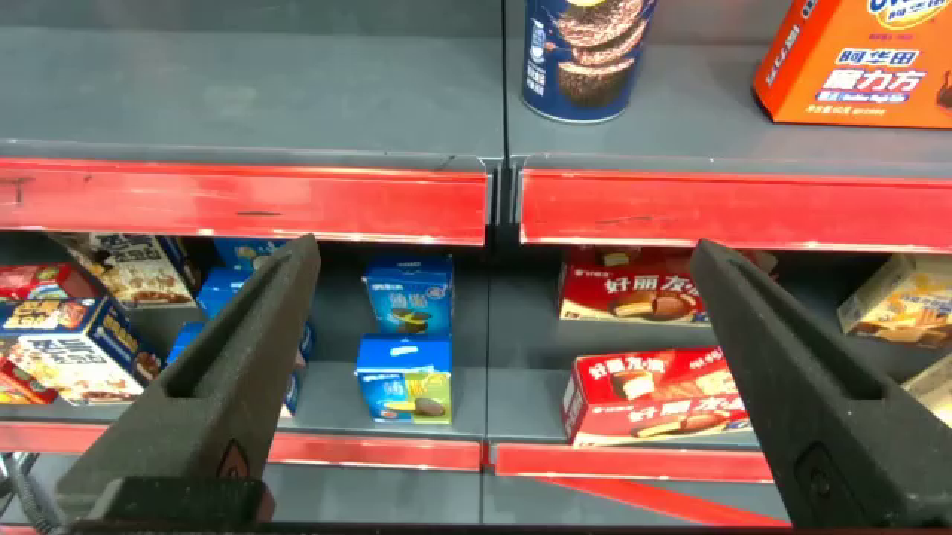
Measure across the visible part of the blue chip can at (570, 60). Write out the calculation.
Real size ≈ 5.9 cm
Edge pixels: (525, 60), (637, 60)
Apparent size = 637 - 525 = 112 px
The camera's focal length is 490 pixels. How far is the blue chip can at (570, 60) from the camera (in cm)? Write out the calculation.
Depth = focal length · real size / apparent size = 490 · 5.9 / 112 = 25.8 cm
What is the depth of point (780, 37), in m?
0.268
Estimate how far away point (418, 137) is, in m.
0.272
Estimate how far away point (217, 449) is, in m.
0.071
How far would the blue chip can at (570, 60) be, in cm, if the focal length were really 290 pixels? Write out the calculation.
Depth = focal length · real size / apparent size = 290 · 5.9 / 112 = 15.3 cm
